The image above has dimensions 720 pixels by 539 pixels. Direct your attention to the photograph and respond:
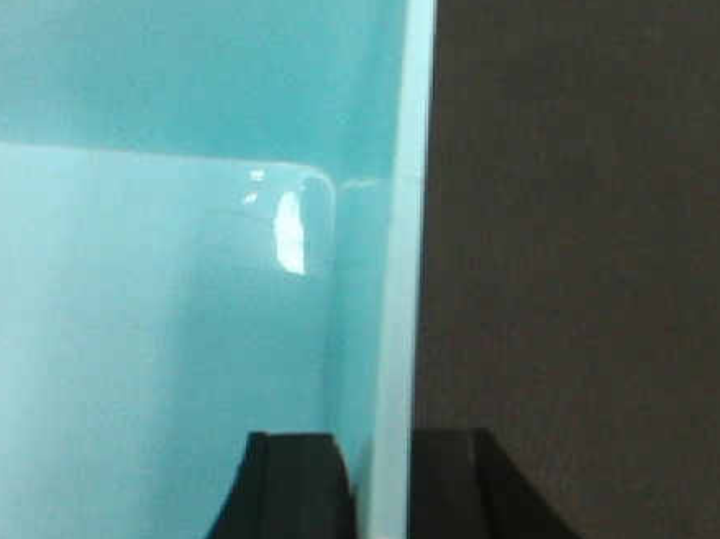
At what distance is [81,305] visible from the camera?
0.684ft

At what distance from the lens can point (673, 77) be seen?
472mm

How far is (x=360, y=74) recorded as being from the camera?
20.1 cm

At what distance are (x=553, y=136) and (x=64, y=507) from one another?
1.106ft

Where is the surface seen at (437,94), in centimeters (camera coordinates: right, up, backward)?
(4.4, 10.0, -46.2)

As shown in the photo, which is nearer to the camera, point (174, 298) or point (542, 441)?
point (174, 298)

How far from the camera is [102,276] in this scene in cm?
21.1

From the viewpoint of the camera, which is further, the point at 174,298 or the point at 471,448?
the point at 174,298

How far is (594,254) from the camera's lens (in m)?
0.420

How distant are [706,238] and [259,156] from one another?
0.290m

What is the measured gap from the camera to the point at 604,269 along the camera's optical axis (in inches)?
16.38

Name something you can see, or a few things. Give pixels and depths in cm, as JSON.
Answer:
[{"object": "grey belt", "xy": [658, 231], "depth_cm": 42.6}]

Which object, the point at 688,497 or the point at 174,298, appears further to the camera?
the point at 688,497

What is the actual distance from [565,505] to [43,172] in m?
0.266

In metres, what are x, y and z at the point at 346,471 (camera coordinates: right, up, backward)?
(-0.002, -0.026, -0.106)

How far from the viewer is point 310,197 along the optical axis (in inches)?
8.75

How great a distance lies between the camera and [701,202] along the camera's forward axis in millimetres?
435

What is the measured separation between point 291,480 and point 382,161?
0.194 ft
